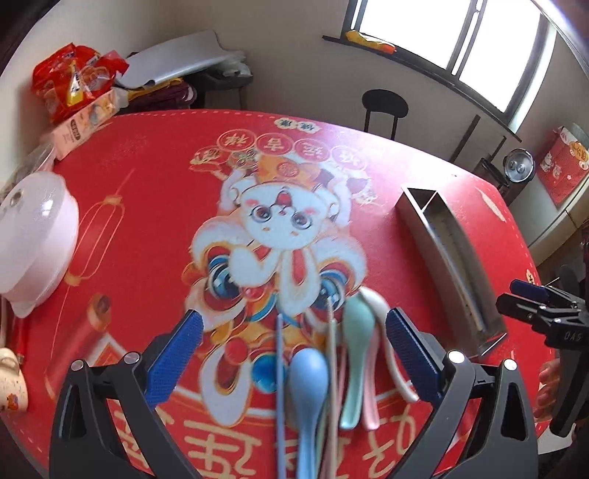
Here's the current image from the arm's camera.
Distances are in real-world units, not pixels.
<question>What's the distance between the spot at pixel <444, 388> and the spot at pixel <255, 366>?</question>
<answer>I'd say 17.7 centimetres.</answer>
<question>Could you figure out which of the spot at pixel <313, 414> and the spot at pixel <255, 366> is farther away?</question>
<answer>The spot at pixel <255, 366>.</answer>
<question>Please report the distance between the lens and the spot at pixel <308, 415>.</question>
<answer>It's about 16.3 centimetres away.</answer>
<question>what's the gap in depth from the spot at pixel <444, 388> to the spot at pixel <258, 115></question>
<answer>Close to 41.0 centimetres.</answer>
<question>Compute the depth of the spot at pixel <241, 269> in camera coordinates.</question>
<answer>Looks like 24.9 centimetres.</answer>
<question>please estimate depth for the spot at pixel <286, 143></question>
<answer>Somewhere near 40.5 centimetres.</answer>
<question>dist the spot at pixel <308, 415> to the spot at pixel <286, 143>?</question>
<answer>That's roughly 42.4 centimetres.</answer>
